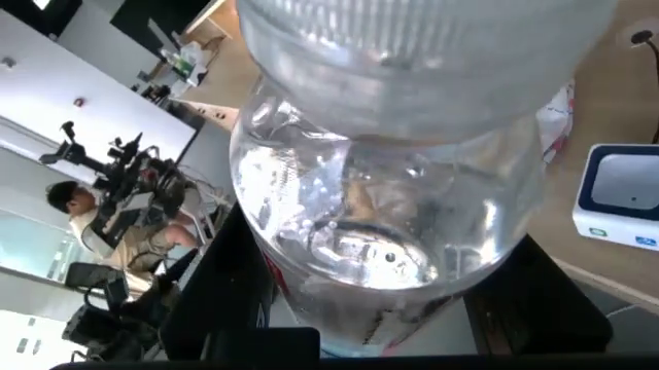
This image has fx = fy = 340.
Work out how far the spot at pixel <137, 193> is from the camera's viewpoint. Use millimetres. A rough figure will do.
1692 millimeters

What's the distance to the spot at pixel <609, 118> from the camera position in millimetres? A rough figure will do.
507 millimeters

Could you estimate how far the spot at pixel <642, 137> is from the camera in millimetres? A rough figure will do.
463 millimeters

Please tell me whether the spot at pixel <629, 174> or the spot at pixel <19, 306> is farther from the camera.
the spot at pixel <19, 306>

